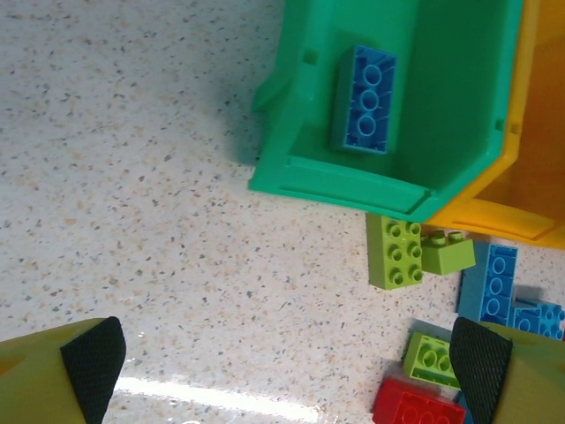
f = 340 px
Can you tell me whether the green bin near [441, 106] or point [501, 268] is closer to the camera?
green bin near [441, 106]
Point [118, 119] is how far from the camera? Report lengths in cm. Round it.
19
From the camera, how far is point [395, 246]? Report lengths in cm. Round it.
23
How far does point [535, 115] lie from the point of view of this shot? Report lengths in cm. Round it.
28
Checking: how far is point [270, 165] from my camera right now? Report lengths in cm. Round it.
17
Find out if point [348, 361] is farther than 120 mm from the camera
Yes
